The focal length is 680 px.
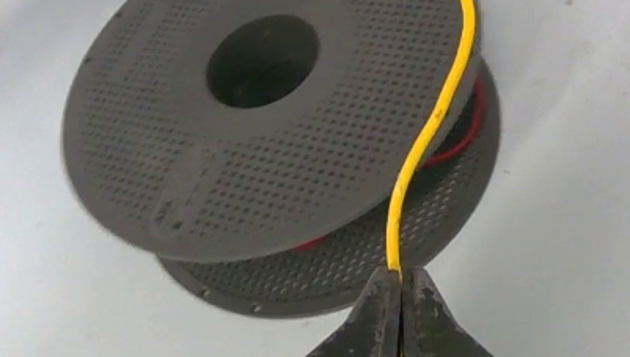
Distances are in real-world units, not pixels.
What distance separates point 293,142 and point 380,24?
67 millimetres

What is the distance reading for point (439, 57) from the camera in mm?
274

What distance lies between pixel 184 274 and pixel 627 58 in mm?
244

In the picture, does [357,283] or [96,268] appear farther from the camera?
[96,268]

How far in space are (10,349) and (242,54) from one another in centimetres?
19.0

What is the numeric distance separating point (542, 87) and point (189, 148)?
0.173 metres

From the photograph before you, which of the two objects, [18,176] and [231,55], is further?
[18,176]

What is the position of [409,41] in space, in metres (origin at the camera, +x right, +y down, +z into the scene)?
(0.040, -0.057, 0.285)

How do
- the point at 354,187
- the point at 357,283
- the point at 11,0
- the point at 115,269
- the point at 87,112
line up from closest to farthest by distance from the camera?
the point at 354,187
the point at 357,283
the point at 87,112
the point at 115,269
the point at 11,0

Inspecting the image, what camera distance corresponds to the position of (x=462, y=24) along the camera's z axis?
276mm

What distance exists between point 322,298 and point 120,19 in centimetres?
17.8

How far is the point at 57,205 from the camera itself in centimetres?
40.4

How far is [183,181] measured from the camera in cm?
28.7

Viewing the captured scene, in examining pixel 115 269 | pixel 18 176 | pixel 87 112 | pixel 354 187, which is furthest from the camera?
pixel 18 176

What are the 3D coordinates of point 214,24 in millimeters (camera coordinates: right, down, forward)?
(-47, -73, 336)

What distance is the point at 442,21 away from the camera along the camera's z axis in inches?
11.21

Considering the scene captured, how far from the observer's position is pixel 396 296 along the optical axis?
121 millimetres

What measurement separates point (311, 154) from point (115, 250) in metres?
0.151

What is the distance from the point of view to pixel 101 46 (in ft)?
1.168

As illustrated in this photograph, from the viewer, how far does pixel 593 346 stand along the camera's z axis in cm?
25.4

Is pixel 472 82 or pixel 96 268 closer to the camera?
pixel 472 82

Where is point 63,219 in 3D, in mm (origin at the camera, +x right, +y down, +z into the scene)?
(-138, 23, 396)

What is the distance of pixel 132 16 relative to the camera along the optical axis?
36.0cm
